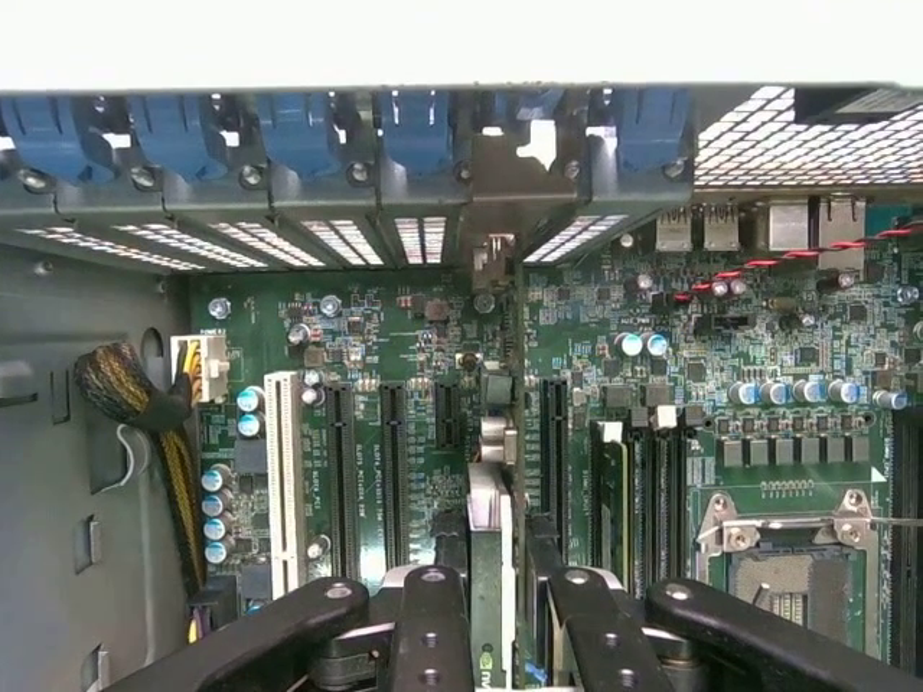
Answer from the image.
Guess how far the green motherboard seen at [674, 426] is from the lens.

It's 20.4 cm away.

